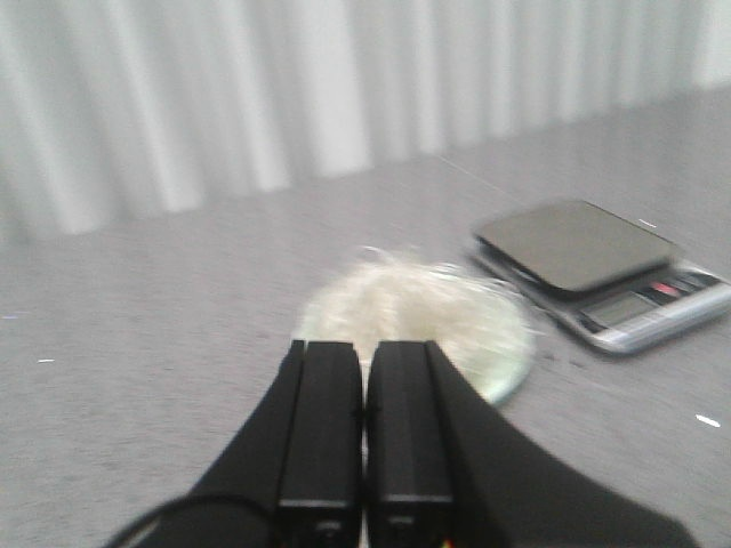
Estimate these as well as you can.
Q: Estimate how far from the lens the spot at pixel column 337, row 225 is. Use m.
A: It's about 0.684 meters away.
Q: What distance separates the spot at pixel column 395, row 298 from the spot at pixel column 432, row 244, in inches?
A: The distance is about 9.5 inches.
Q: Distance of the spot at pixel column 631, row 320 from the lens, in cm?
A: It's roughly 43.4 centimeters from the lens.
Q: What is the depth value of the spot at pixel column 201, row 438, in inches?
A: It's about 15.5 inches away.
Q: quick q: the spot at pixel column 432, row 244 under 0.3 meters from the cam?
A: no
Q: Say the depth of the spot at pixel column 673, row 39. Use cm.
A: The spot at pixel column 673, row 39 sits about 98.9 centimeters away.
